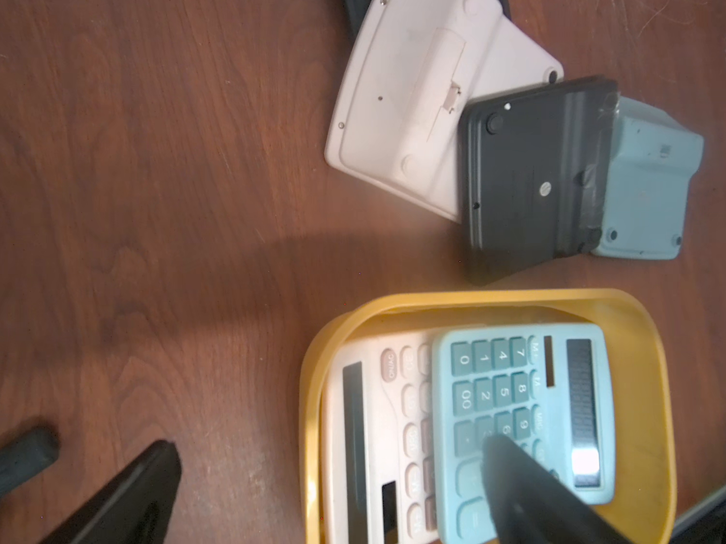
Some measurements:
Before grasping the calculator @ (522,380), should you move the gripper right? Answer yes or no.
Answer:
yes
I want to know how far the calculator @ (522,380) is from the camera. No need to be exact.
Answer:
approx. 0.18 metres
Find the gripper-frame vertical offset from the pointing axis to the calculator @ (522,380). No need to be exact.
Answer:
0.05 metres down
